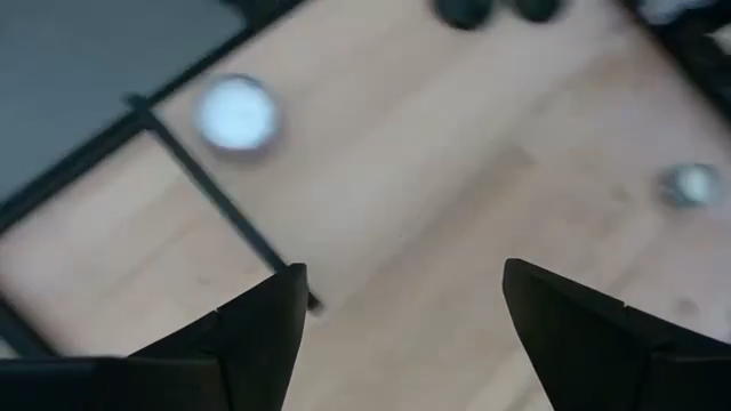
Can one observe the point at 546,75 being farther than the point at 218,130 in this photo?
Yes

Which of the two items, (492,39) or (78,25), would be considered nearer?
(492,39)

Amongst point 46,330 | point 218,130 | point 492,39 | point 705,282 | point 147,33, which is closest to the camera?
point 218,130

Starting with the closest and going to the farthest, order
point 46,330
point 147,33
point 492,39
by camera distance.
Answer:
point 492,39, point 46,330, point 147,33

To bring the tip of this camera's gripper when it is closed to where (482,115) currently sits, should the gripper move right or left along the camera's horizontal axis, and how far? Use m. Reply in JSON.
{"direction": "right", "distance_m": 0.092}

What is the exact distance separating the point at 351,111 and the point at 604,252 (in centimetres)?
41.3

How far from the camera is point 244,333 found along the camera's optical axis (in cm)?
6.7

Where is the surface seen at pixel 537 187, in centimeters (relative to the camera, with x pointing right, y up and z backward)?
(22.7, 2.9, -49.5)

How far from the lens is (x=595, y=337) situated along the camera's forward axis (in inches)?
2.71

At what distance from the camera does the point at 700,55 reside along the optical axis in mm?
540

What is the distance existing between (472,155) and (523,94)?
0.264 ft

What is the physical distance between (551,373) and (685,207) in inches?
24.16

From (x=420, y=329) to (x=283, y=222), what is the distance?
245 millimetres

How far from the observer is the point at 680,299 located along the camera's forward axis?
513mm

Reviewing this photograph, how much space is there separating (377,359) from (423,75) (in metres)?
0.316

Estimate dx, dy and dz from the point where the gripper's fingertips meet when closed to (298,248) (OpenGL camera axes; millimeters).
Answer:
(-65, -11, -179)

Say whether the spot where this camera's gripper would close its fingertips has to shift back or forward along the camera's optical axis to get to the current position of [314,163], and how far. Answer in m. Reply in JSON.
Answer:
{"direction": "forward", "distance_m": 0.189}

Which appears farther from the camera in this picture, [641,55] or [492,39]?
[641,55]

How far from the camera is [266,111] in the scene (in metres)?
0.264

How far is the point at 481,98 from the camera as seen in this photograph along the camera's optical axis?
331mm

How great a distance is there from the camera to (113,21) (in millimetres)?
424

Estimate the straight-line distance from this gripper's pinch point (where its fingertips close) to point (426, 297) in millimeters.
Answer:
360

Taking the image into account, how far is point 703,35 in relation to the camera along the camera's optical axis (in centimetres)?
53.2

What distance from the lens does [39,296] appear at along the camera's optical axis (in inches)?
15.15

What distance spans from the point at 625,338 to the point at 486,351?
0.437 meters

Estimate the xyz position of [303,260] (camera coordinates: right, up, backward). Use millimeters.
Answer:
(-51, -40, -289)

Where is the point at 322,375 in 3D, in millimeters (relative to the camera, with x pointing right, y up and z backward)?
(-53, -190, -423)
